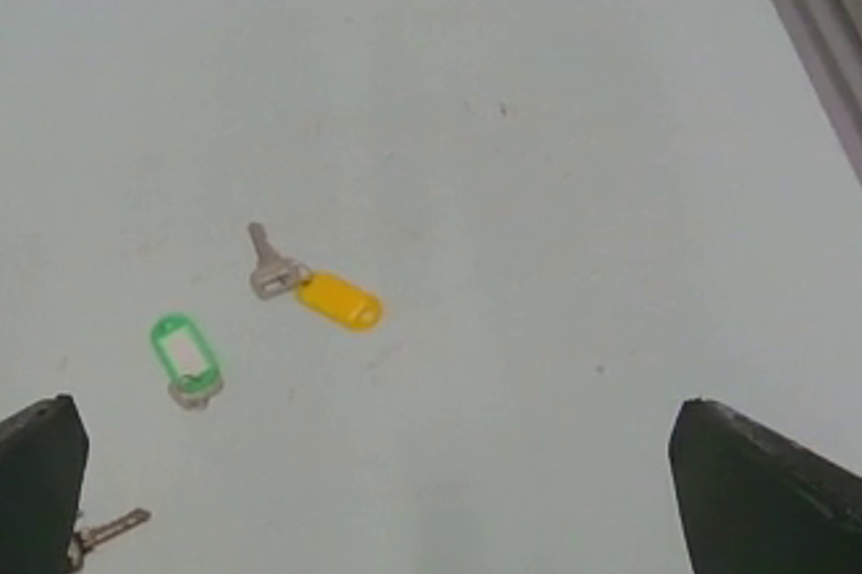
[request] How far off is the yellow key from whoever took this picture?
A: 38.0 in B: 10.5 in C: 20.0 in D: 5.5 in
[reply] C
[request] do i go right to grab the yellow key?
A: No B: Yes
[reply] A
